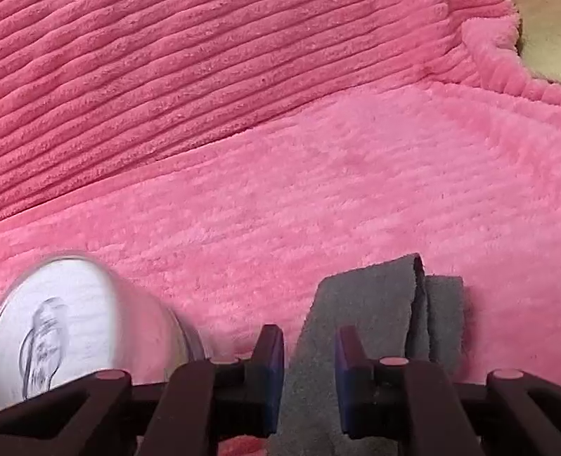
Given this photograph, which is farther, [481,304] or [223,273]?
[223,273]

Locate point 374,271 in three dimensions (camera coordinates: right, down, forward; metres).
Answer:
(0.046, 0.022, 0.255)

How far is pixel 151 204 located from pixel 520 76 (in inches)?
14.10

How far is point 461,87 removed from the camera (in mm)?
492

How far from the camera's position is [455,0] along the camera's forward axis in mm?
485

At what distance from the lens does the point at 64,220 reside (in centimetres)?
48.7

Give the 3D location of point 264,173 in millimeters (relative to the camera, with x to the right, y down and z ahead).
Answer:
(-14, -49, 463)

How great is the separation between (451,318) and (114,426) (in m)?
0.184

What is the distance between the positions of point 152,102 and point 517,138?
341mm

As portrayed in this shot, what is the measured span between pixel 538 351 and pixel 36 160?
478 millimetres

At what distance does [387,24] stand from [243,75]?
6.42 inches

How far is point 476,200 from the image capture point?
1.103ft

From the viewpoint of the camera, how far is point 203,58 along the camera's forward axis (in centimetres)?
49.7

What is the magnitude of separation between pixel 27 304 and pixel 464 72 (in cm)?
46.2

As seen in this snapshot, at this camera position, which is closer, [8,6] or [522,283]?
[522,283]

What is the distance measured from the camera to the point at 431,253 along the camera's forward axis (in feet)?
0.999

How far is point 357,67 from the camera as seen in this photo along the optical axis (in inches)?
21.30

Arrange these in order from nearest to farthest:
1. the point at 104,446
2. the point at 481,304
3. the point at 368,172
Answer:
the point at 104,446 → the point at 481,304 → the point at 368,172

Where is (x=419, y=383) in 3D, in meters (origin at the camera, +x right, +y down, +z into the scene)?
(0.023, 0.027, 0.084)

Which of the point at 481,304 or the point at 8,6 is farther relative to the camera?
the point at 8,6

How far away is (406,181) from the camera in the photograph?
0.386 m

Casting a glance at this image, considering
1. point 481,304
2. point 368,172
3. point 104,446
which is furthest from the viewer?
point 368,172

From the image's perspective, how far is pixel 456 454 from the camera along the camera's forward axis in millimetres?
63
